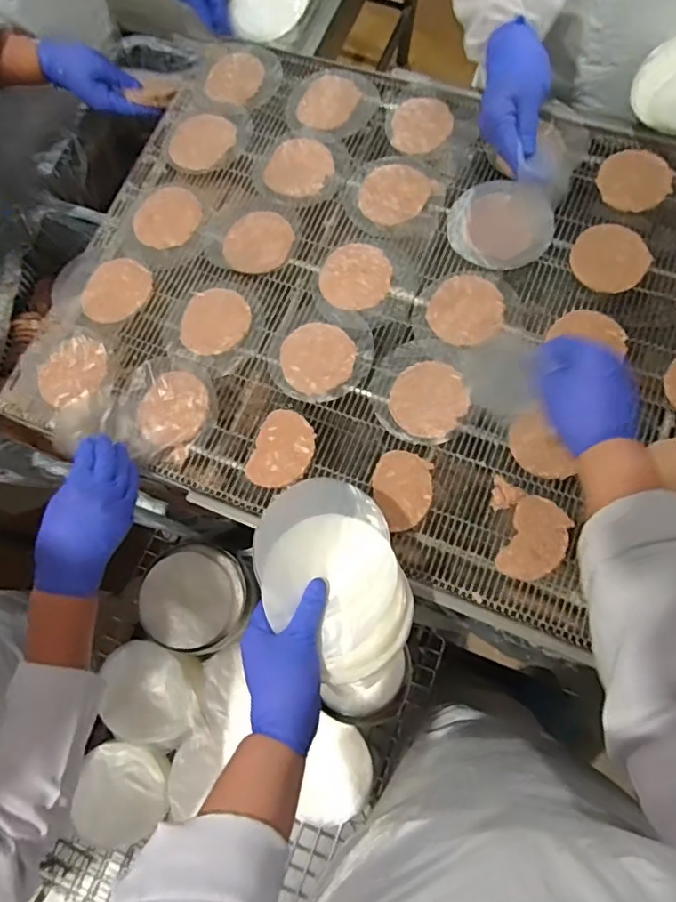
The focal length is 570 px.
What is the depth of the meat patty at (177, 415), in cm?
63.5
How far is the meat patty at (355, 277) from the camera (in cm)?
66.9
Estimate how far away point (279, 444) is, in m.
0.612
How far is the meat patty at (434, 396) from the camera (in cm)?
61.6
